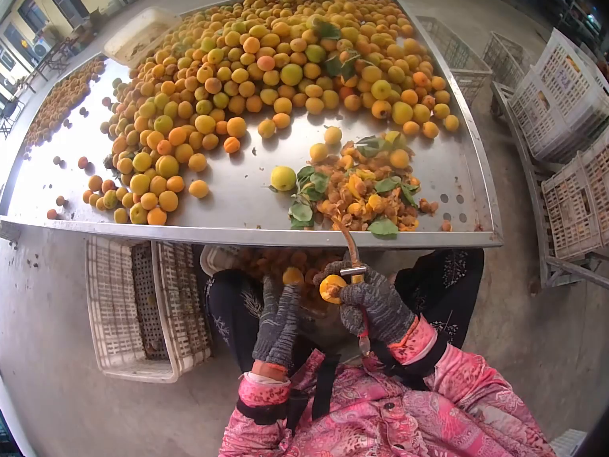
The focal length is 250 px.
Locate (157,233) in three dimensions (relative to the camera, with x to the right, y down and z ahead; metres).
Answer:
(-0.277, 0.012, 0.403)

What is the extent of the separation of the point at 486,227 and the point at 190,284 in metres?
0.824

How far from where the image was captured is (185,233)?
15.34 inches

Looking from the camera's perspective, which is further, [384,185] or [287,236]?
[384,185]

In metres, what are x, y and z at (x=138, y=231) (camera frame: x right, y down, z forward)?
(-0.325, 0.009, 0.400)

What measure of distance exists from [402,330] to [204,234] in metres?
0.338

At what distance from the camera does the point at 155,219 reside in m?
0.422

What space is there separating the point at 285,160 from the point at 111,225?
0.400 meters

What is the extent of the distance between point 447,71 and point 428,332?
1.943 feet

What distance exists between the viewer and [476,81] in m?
0.720

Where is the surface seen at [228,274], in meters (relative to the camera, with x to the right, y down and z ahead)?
(-0.141, 0.087, 0.433)

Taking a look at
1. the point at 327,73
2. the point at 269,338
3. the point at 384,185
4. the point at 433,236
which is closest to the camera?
the point at 269,338

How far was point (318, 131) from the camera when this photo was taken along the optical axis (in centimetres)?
48.6

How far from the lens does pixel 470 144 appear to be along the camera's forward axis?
413 millimetres

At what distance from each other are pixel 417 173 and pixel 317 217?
230 mm

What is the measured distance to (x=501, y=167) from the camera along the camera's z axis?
2.527 feet

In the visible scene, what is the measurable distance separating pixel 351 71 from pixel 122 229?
0.588 m

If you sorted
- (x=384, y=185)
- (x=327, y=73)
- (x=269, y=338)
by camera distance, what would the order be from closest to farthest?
(x=269, y=338) < (x=384, y=185) < (x=327, y=73)

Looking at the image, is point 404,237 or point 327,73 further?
point 327,73

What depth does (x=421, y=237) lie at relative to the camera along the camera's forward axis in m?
0.367

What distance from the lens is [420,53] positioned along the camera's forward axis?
18.87 inches

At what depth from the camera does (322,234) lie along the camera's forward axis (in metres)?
0.367
